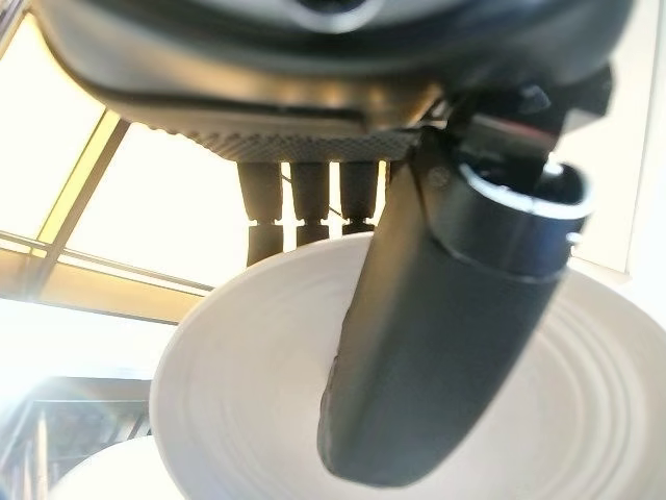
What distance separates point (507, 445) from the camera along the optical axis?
0.13 meters

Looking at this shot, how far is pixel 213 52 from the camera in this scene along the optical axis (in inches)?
1.59

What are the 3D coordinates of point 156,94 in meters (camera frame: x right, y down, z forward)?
(-0.027, -0.025, 0.047)

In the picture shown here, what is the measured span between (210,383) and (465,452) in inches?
4.34

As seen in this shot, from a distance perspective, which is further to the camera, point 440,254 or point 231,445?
point 231,445

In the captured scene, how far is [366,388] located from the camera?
0.07 metres

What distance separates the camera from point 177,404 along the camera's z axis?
0.412 feet

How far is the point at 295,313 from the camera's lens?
11.3cm

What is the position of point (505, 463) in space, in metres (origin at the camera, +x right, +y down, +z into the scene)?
(0.068, 0.084, 0.134)

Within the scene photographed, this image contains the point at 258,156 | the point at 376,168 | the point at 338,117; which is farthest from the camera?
the point at 376,168

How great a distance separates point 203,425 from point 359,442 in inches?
3.29

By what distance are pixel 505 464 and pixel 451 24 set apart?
0.16m

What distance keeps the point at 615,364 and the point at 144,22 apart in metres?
0.15

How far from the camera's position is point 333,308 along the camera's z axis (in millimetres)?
112

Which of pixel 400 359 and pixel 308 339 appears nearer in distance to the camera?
pixel 400 359

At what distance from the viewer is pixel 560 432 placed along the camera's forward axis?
12.6 cm

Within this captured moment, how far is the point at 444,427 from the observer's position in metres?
0.07

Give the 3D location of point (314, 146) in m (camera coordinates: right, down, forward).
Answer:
(-0.007, -0.027, 0.072)

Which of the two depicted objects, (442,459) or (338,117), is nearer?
(338,117)

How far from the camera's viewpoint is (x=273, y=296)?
10.7cm

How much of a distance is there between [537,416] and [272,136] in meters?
0.14

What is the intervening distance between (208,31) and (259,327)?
0.09m

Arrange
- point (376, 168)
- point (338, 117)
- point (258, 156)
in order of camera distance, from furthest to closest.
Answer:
point (376, 168) → point (258, 156) → point (338, 117)
